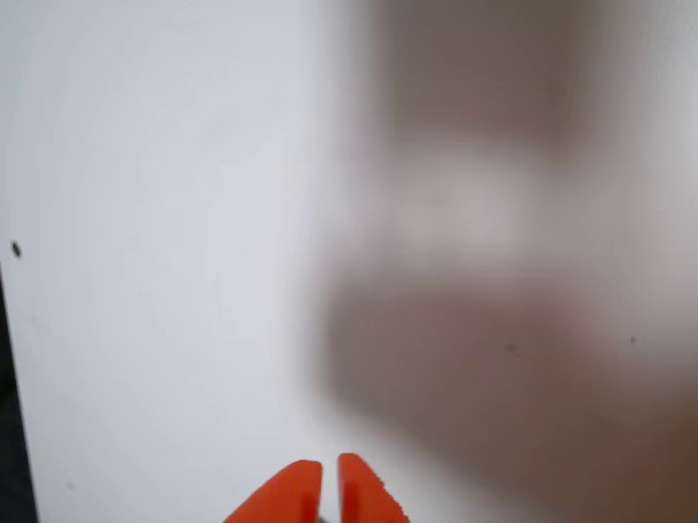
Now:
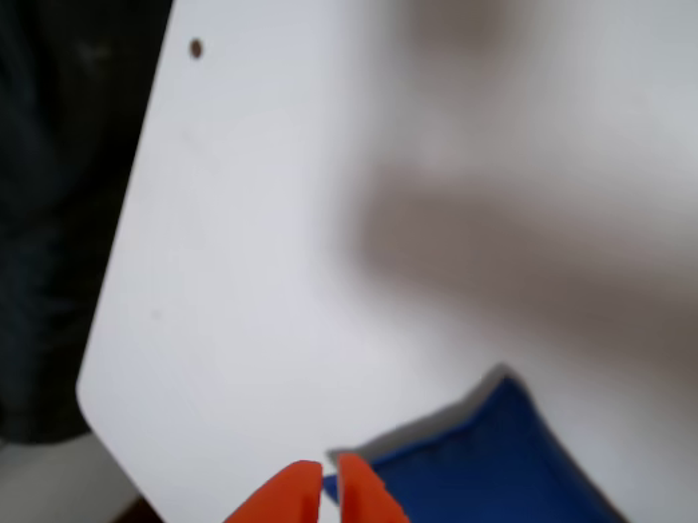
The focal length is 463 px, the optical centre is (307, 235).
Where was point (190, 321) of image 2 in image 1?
[101, 497]
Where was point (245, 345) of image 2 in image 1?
[148, 517]
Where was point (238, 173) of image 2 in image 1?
[82, 354]
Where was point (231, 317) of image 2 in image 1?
[128, 491]
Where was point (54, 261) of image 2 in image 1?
hidden
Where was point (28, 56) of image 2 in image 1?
out of view
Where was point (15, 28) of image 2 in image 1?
out of view
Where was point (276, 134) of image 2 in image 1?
[93, 315]
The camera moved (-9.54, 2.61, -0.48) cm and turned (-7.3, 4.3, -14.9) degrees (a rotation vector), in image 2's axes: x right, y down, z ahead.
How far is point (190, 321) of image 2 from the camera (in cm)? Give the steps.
Same point in image 1: (101, 497)
Lens distortion: small
Without the rotation = (101, 497) rotated by (7.3, -4.3, 14.9) degrees = (18, 370)
Shift in x = 18 - 190 = -172 px
Pixels from centre = 18 - 307 = -289 px
Depth = (focal length * move right - pixels from centre * move ahead) / shift = (463 * (-9.54) - (-289) * (-0.48)) / (-172) = (-4417.02 - 138.72) / (-172) = -4555.74 / (-172) = 26.5 cm
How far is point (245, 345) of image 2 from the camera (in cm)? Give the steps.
Same point in image 1: (148, 517)
Lens distortion: small
Without the rotation = (148, 517) rotated by (7.3, -4.3, 14.9) degrees = (61, 398)
Shift in x = 61 - 245 = -184 px
Pixels from centre = 61 - 307 = -246 px
Depth = (focal length * move right - pixels from centre * move ahead) / shift = (463 * (-9.54) - (-246) * (-0.48)) / (-184) = (-4417.02 - 118.08) / (-184) = -4535.1 / (-184) = 24.6 cm
